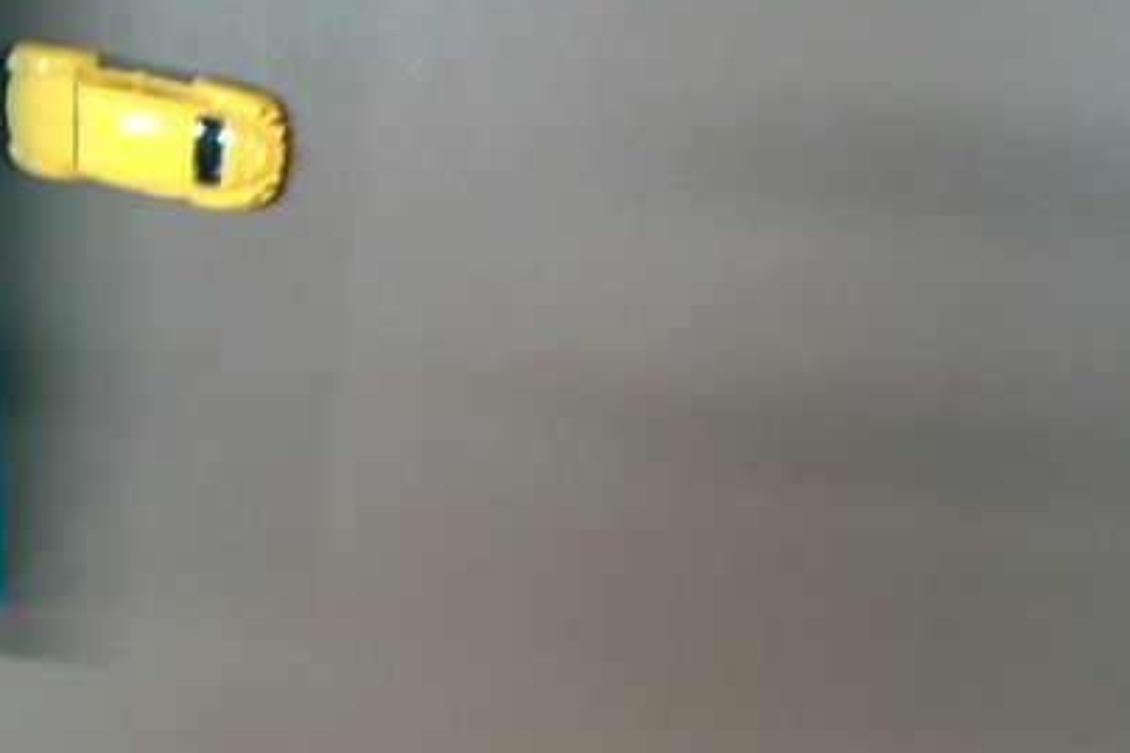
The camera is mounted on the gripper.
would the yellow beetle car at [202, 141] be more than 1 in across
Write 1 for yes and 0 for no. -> 1
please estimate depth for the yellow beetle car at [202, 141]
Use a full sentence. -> Seen from the camera, the yellow beetle car at [202, 141] lies at a depth of 40.1 cm.
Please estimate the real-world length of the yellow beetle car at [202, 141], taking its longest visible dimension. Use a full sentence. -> The real-world length of the yellow beetle car at [202, 141] comes to approximately 10.5 cm.
